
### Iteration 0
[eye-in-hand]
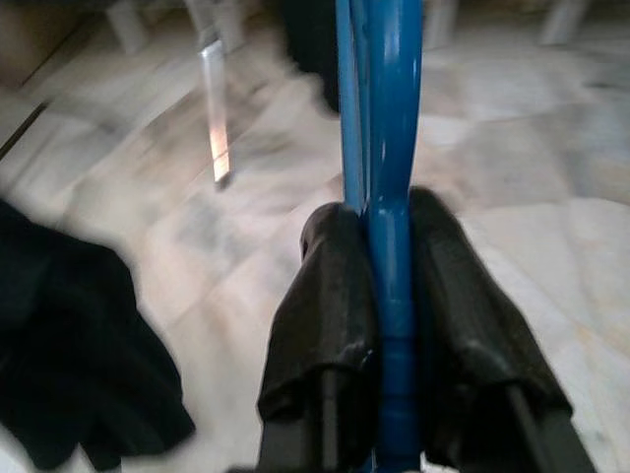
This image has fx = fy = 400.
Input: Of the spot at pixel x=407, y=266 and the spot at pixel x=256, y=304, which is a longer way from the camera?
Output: the spot at pixel x=256, y=304

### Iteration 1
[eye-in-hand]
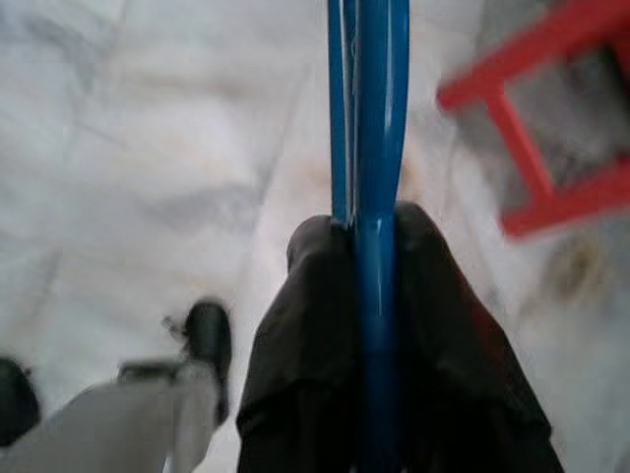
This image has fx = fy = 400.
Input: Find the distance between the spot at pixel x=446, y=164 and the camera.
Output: 73.2 centimeters
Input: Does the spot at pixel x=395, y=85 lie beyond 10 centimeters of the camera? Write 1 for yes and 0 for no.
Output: 0
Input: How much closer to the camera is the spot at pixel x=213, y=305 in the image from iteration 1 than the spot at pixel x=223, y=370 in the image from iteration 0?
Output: 16.7 centimeters
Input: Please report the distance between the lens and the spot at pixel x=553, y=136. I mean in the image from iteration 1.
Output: 82.9 centimeters
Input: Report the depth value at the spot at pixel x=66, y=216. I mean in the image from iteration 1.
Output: 59.8 centimeters
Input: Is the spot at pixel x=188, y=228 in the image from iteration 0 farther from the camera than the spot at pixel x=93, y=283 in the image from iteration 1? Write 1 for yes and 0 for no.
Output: 1
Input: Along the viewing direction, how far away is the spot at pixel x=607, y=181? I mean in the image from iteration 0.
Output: 97.4 centimeters
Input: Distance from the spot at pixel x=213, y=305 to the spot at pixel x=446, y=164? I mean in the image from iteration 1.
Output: 48.2 centimeters
